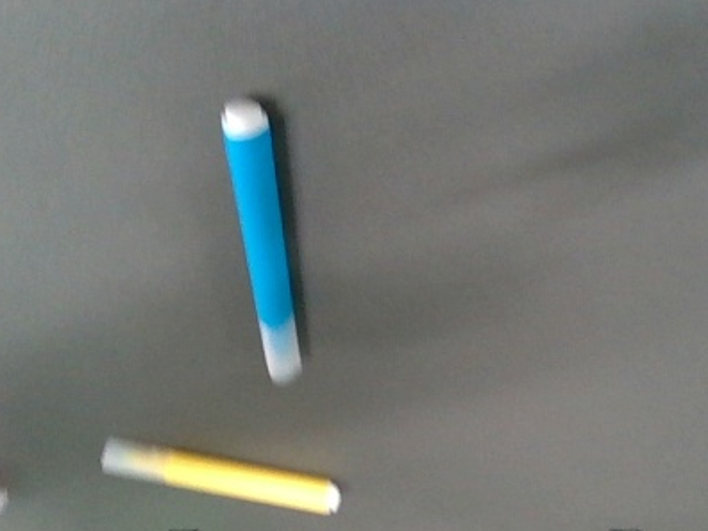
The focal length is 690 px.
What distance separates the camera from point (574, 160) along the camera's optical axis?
0.229 metres

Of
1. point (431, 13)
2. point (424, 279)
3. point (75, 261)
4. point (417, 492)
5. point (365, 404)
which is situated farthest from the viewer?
point (417, 492)

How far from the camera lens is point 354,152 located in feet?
0.797

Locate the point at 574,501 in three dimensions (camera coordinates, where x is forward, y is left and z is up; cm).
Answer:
(36.7, -12.3, -13.2)

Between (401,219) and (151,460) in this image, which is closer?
(401,219)

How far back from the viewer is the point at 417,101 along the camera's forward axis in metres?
0.226

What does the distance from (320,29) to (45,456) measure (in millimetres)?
316

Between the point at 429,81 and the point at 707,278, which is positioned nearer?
the point at 429,81

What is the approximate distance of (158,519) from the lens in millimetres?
448

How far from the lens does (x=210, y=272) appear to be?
293 mm

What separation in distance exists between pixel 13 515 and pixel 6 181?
0.292 metres

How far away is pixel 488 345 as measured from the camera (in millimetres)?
295

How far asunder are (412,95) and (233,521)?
317 mm

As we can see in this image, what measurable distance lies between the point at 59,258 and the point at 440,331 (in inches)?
6.31

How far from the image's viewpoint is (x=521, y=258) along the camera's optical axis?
0.261 m

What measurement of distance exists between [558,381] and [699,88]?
146 millimetres

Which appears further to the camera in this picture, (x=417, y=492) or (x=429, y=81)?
(x=417, y=492)

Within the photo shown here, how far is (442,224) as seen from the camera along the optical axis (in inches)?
10.08

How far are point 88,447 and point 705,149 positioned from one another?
34.9 cm

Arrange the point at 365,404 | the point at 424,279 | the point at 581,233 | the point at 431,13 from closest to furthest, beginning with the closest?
the point at 431,13
the point at 581,233
the point at 424,279
the point at 365,404

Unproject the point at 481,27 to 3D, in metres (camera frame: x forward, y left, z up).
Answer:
(0.206, -0.038, 0.070)

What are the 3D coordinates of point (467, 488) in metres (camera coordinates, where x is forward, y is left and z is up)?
(0.374, -0.063, -0.125)

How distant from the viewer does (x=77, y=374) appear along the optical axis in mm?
354
